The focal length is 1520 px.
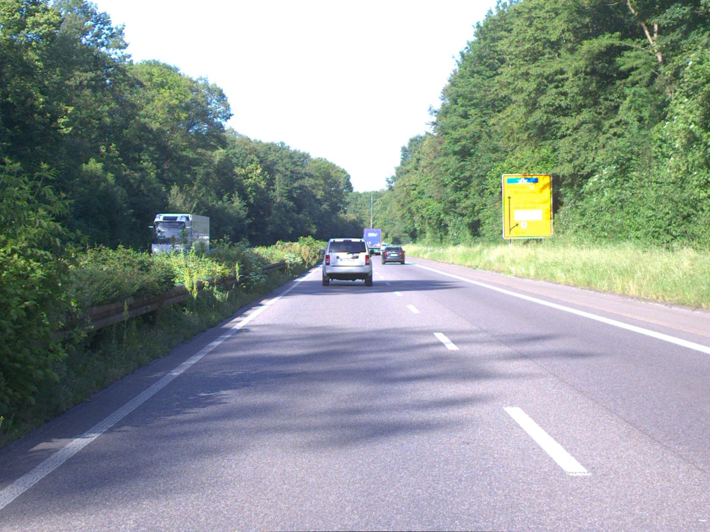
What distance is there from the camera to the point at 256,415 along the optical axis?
44.5ft

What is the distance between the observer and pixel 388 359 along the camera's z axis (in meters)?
19.9

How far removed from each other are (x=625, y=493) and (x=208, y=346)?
43.8 feet

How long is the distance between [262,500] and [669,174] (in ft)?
168

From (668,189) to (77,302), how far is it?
47187 millimetres

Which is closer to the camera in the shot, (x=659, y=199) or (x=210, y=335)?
(x=210, y=335)

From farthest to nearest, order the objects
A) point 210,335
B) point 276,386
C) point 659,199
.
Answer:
point 659,199
point 210,335
point 276,386

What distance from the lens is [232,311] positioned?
30711 mm

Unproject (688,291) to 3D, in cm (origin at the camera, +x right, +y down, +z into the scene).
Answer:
(843, 65, 3839)

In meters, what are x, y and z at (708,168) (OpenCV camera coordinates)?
(11.90, -3.25, 51.06)

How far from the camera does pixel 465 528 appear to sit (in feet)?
27.2

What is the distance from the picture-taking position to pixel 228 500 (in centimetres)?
912

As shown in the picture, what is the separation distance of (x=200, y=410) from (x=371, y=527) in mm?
5794

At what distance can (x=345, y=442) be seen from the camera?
1174 cm

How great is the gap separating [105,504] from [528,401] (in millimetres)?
6581

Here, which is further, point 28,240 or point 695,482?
point 28,240

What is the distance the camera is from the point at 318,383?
1679 centimetres

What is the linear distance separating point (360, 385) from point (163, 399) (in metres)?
2.39

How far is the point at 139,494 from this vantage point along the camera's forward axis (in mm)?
9248

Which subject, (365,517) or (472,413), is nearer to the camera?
(365,517)

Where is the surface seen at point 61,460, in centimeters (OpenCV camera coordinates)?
(-204, 134, 1060)

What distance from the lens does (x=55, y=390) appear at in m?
13.0

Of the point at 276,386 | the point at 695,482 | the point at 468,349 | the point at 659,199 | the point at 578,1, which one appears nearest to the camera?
the point at 695,482
